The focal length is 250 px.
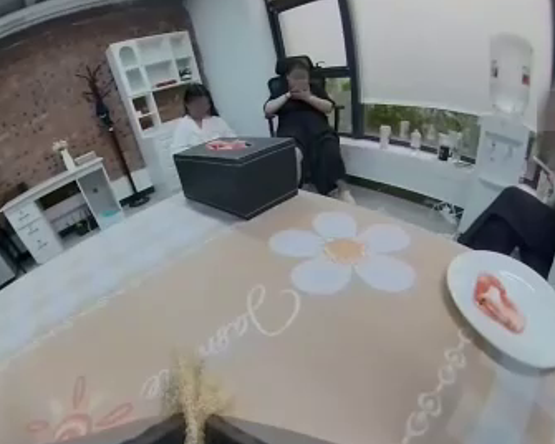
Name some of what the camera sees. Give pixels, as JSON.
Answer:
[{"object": "white dish", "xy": [512, 312]}]

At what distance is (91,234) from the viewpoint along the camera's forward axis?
7.638 ft

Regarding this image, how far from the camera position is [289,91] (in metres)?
2.21

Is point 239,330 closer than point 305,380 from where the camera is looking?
No

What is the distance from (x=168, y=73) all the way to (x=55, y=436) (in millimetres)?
3620

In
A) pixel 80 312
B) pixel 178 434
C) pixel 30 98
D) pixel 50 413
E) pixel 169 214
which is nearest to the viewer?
pixel 178 434

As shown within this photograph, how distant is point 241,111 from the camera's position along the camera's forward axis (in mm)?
3228

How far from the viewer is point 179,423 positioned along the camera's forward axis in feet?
0.24

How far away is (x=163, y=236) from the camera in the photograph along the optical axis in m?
0.38

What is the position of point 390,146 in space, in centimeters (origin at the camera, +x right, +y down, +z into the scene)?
(105.0, -71.6, 243.8)

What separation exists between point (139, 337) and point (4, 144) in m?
3.33

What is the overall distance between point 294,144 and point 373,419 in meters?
0.39

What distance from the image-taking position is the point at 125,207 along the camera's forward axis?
9.283 feet

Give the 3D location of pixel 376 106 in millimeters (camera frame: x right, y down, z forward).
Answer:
(983, -1125, 2523)

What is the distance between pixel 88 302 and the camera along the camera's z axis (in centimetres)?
24.9

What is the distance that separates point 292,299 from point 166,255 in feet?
0.64

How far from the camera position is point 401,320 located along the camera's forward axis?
0.710 feet

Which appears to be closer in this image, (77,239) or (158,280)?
(158,280)
